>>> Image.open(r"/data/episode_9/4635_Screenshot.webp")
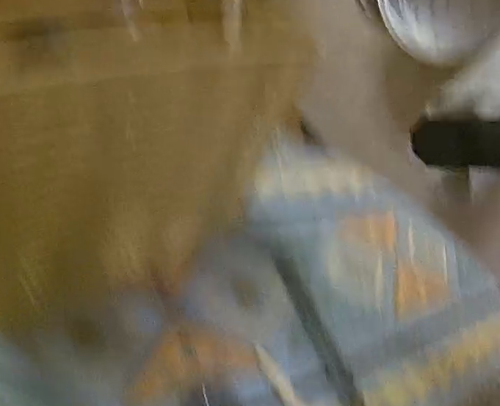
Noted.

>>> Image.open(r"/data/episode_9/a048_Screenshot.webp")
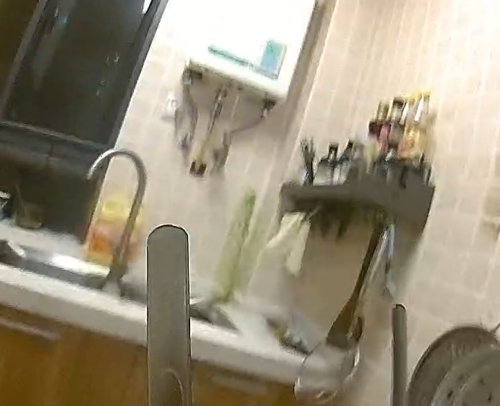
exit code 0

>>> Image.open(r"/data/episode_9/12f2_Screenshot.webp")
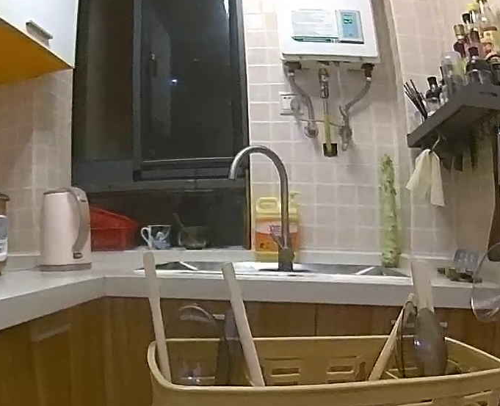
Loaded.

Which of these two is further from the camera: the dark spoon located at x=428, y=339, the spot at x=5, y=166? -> the spot at x=5, y=166
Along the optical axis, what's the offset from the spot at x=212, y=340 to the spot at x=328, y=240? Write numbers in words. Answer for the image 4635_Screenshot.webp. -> one hundred three millimetres
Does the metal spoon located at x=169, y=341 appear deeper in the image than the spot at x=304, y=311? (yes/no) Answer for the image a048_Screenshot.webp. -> no
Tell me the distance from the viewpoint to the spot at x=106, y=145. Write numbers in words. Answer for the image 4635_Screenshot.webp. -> one hundred sixty-four millimetres
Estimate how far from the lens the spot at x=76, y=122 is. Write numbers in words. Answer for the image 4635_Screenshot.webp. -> one hundred forty-six millimetres
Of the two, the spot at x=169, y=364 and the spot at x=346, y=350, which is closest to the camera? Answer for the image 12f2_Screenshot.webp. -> the spot at x=169, y=364
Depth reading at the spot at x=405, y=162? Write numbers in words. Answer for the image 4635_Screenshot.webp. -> seven hundred seventy-one millimetres
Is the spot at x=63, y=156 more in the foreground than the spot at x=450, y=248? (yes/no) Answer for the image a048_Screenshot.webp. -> no
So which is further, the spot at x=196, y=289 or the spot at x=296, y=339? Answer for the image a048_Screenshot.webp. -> the spot at x=196, y=289
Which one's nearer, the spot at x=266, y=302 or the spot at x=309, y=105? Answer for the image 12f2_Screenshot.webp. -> the spot at x=266, y=302
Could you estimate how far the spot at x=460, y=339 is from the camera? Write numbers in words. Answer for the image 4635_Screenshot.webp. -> three hundred twelve millimetres
